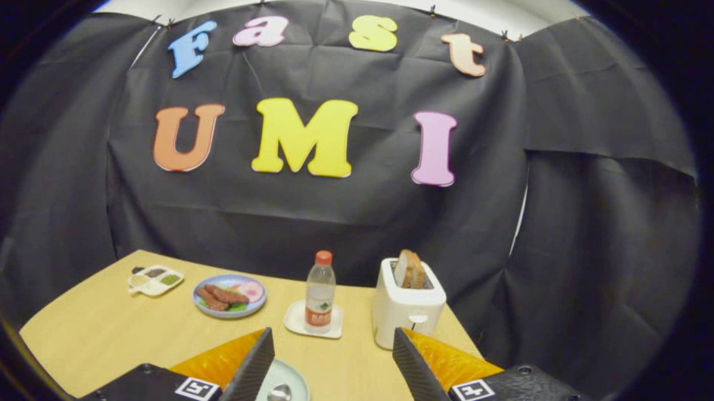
[request] Depth to the small white square dish near column 295, row 319, please.
(1) 1601 mm (2) 894 mm (3) 2866 mm (4) 499 mm
[reply] 4
[request] Depth to the small plastic bottle near column 320, row 291, please.
(1) 437 mm (2) 845 mm (3) 226 mm
[reply] 1
[request] Depth to the blue-rimmed plate near column 203, row 303, please.
(1) 892 mm (2) 461 mm
[reply] 2
[request] Depth to the white toaster near column 407, row 306, please.
(1) 605 mm (2) 919 mm (3) 398 mm (4) 262 mm
[reply] 3
